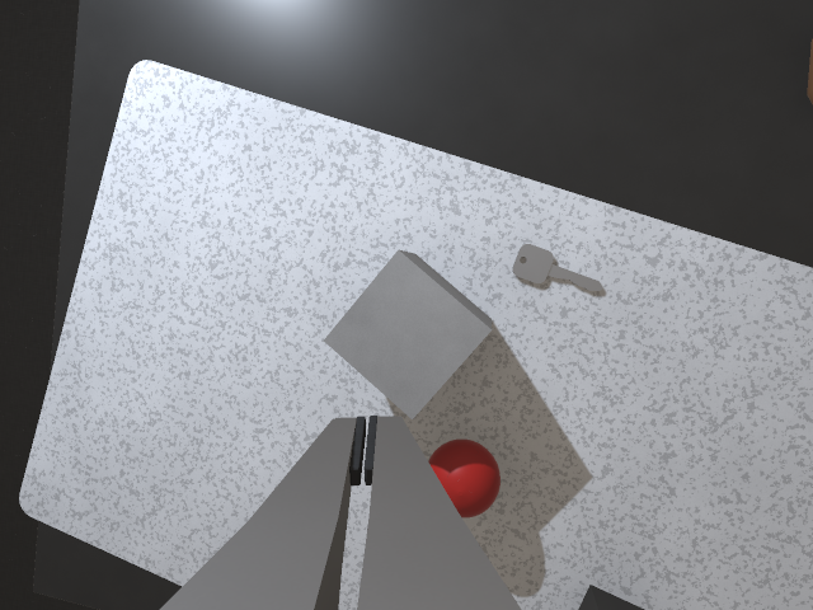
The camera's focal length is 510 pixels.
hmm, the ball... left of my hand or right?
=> Right
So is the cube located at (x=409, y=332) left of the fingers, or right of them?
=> Right
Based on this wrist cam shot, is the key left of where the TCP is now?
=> No
